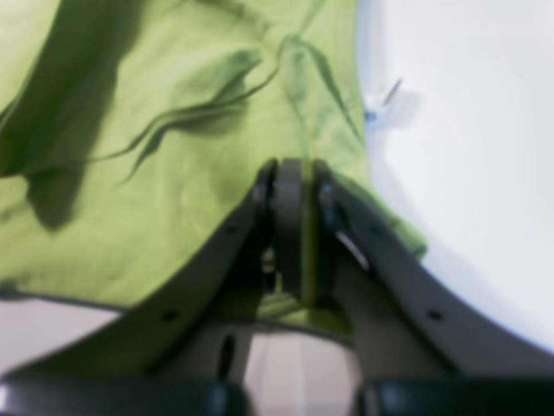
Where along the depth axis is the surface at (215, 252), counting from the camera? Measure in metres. It's roughly 0.078 metres from the lens.
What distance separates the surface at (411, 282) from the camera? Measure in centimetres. Depth: 6.3 centimetres.
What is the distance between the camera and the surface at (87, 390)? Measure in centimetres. Estimated at 4.0 centimetres.
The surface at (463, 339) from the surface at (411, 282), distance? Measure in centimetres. Approximately 1.5 centimetres.
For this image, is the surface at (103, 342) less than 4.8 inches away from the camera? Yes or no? yes
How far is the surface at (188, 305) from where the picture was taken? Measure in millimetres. Its depth is about 62 millimetres.
